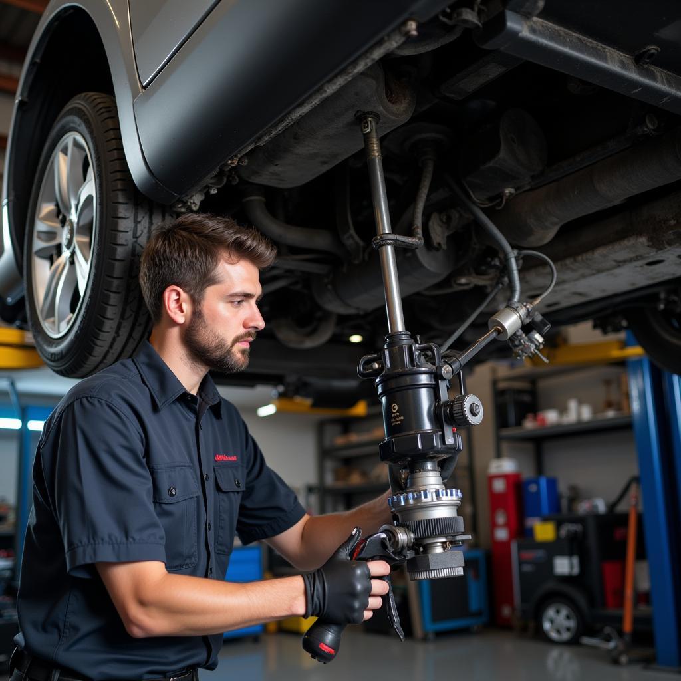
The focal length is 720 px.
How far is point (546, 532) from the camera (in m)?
6.633
